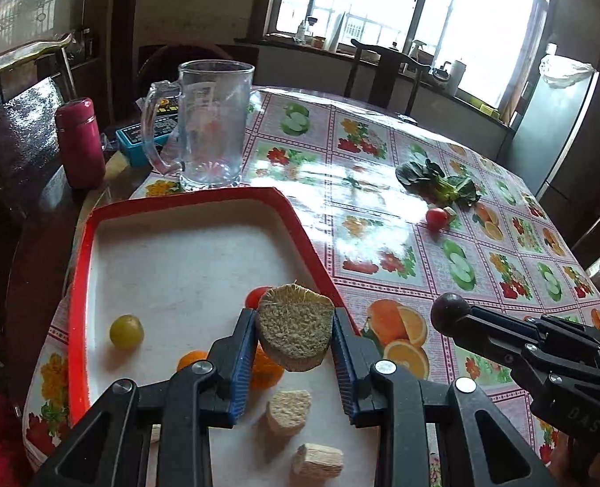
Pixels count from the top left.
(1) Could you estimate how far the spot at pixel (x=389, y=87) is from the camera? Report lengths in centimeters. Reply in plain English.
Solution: The depth is 126.6 cm.
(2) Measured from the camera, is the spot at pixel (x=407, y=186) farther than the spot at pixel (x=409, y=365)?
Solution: yes
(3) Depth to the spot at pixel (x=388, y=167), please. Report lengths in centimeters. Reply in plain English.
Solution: About 43.6 cm.
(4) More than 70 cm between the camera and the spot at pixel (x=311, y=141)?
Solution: no
